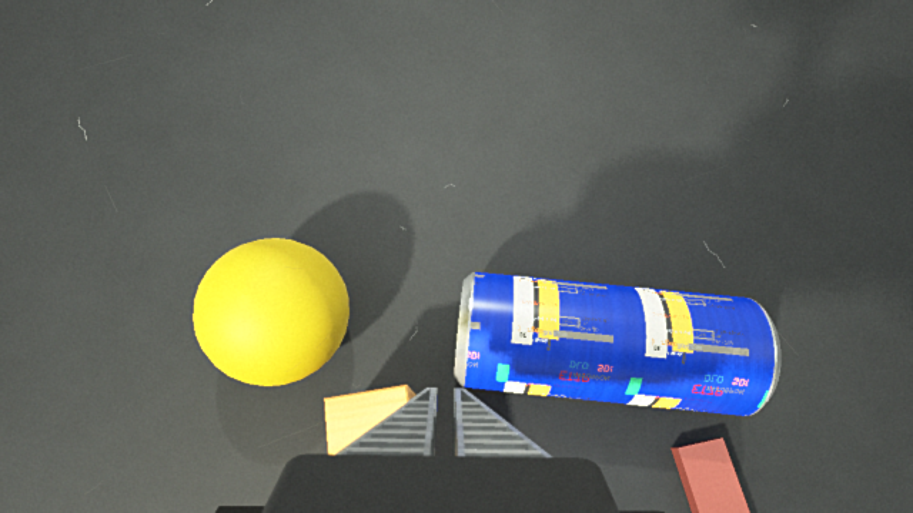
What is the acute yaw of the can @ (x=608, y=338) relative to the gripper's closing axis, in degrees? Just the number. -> 5
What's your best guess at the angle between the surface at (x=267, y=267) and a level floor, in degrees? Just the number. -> 22
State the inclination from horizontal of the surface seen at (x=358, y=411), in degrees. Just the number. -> 0
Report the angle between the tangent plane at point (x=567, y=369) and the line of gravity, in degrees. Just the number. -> 48
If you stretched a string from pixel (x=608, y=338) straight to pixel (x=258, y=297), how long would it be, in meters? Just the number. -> 0.142
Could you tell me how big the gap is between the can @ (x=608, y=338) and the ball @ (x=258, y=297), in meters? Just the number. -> 0.051
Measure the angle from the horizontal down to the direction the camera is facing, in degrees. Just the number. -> 70
